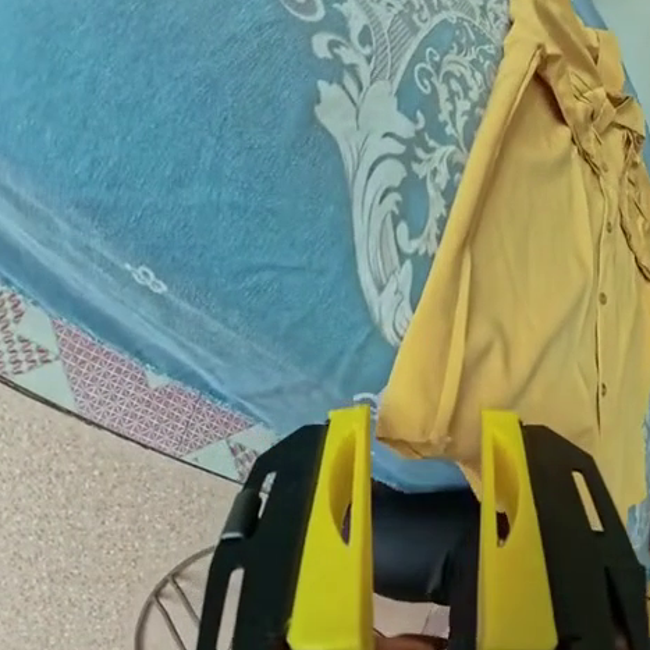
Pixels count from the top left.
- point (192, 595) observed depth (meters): 0.785
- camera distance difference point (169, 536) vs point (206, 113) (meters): 0.595
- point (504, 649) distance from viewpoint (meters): 0.045
